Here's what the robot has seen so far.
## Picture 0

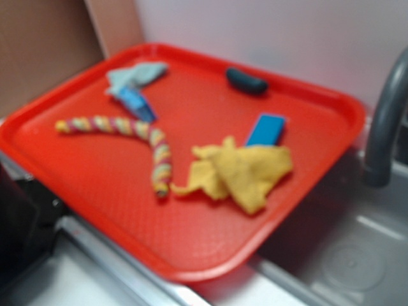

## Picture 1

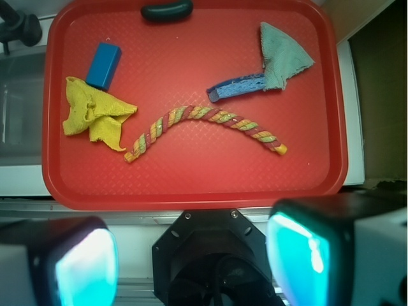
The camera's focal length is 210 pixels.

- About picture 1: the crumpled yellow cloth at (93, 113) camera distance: 25 cm
